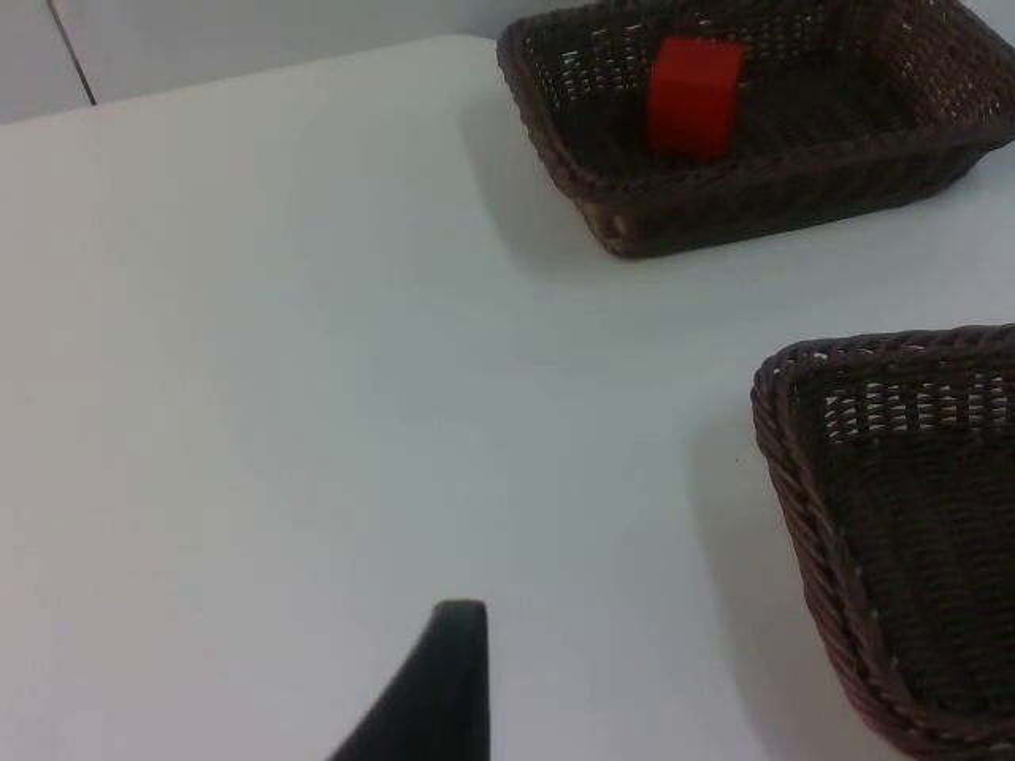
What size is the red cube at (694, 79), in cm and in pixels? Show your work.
Real span ≈ 6.6 cm
Edges: (684, 153), (700, 40)
Apparent span = √((700 - 684)² + (153 - 40)²) = 114 px
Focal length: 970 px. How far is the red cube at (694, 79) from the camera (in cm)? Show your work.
Distance from the camera = focal length · real span / apparent span = 970 · 6.6 / 114 = 56.2 cm
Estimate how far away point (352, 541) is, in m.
0.461
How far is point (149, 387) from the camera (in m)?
0.528
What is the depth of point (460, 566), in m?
0.450
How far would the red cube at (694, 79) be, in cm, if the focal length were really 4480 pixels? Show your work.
Distance from the camera = focal length · real span / apparent span = 4480 · 6.6 / 114 = 259.4 cm
